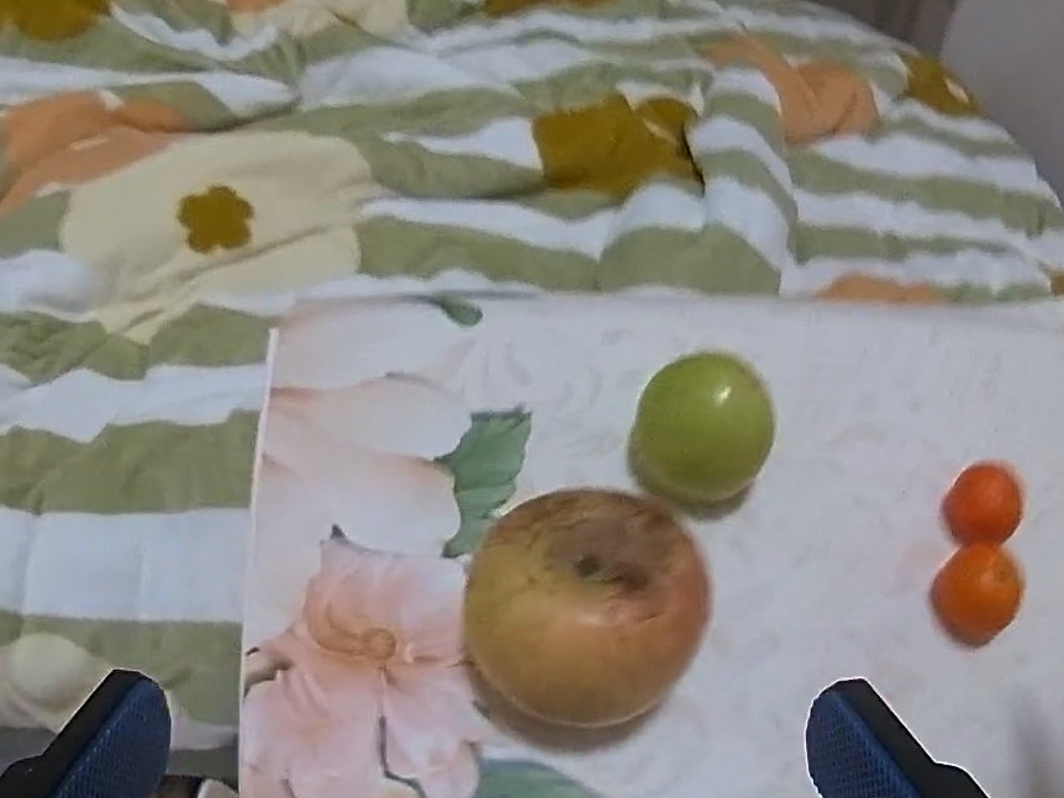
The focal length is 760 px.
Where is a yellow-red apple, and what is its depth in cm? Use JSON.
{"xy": [588, 606], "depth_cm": 19.4}
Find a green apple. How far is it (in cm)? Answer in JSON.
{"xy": [702, 427], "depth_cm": 25.5}
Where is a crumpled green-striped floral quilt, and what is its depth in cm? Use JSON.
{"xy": [252, 227], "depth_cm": 60.4}
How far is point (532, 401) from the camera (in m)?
0.307
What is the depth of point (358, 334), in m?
0.320
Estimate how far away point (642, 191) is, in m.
0.630
